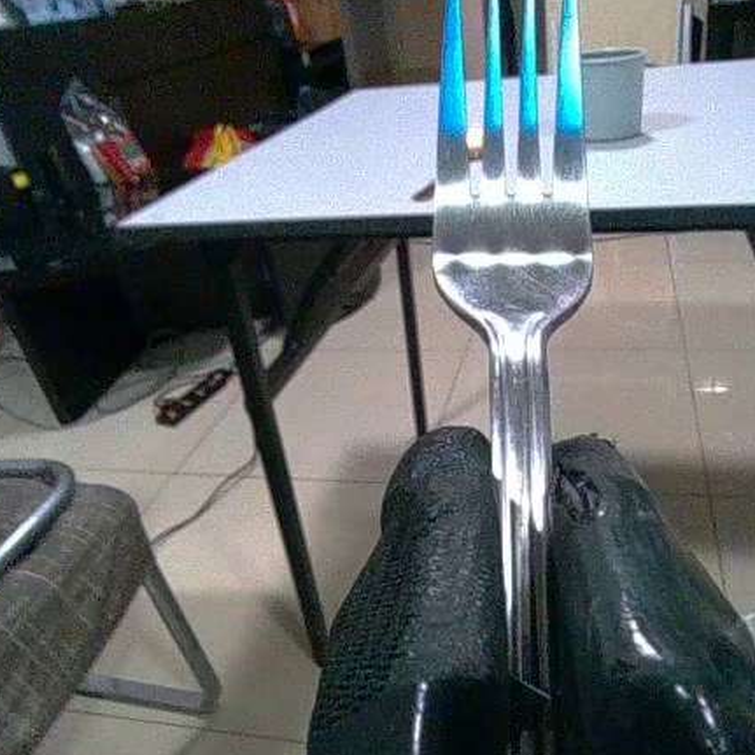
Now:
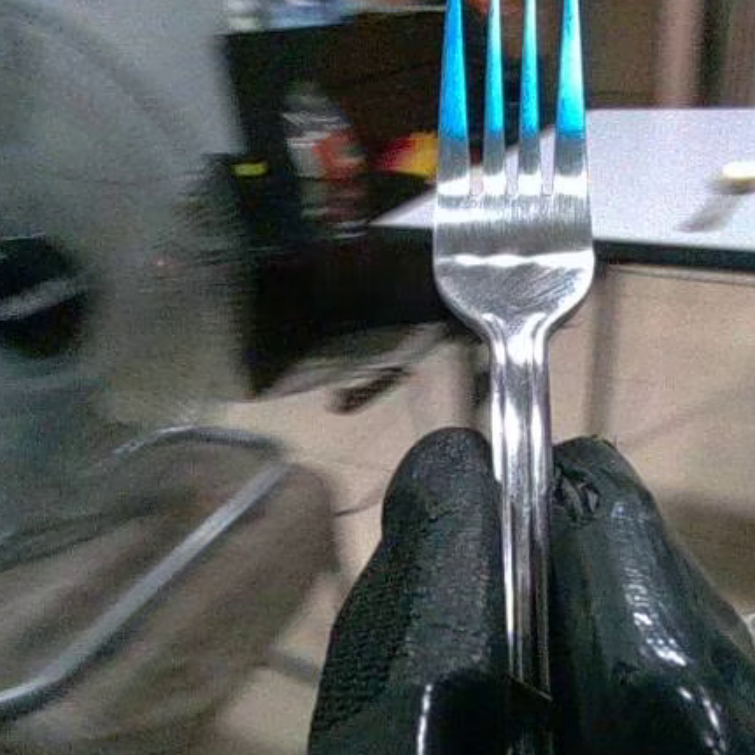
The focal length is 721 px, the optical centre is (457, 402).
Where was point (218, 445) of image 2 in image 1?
out of view
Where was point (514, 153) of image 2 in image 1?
moved
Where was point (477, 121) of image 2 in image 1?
moved
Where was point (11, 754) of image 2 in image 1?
out of view
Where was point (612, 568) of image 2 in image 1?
on the gripper
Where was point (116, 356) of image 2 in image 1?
out of view
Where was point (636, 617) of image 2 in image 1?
on the gripper
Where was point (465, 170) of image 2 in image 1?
moved
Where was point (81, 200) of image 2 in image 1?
out of view
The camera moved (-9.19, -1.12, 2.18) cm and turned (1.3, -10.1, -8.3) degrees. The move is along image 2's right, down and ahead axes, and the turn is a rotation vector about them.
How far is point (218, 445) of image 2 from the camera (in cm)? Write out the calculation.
Match in image 1: out of view, so can't triangulate
Depth ≈ 87.5 cm
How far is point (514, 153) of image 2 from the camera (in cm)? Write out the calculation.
Match in image 1: it moved, so can't triangulate
Depth ≈ 12.6 cm
